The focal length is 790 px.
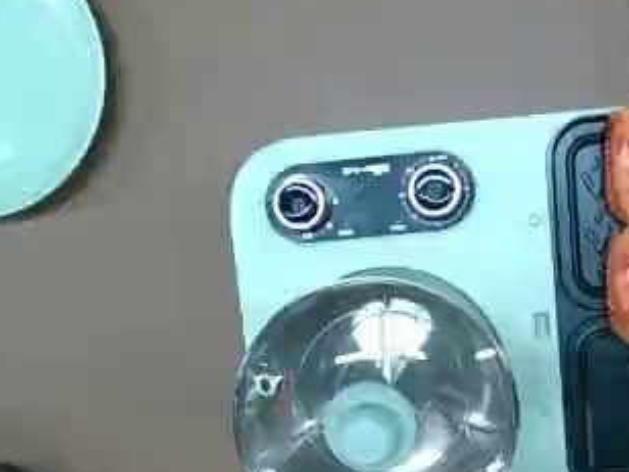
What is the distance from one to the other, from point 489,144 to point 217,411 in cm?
27.6

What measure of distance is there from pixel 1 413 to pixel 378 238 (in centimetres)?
32.5

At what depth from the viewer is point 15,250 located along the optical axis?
2.012 feet

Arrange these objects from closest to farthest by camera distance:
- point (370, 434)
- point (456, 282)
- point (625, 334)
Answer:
point (370, 434) < point (625, 334) < point (456, 282)

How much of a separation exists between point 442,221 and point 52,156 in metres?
0.286

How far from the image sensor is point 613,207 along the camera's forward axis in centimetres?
47.7

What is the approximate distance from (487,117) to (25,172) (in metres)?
0.330

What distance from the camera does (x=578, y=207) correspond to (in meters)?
0.489

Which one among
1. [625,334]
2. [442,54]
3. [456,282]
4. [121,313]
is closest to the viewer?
[625,334]

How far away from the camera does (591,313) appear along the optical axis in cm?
48.8

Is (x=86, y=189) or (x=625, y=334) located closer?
(x=625, y=334)

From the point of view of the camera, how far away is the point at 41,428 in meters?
0.612

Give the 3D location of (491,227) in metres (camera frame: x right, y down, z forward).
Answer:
(0.113, -0.005, 0.499)

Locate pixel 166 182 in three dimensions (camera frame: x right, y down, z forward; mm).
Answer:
(-104, -37, 593)

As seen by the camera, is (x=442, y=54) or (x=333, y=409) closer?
(x=333, y=409)

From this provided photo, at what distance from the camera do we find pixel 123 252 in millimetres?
599

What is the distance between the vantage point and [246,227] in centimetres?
52.9

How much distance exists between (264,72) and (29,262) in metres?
0.222

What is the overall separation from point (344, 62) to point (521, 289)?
0.203 metres

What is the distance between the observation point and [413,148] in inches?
20.01

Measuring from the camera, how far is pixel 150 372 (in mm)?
597

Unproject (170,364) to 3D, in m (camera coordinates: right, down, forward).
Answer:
(-0.105, 0.096, 0.594)

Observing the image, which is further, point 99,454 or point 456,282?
point 99,454
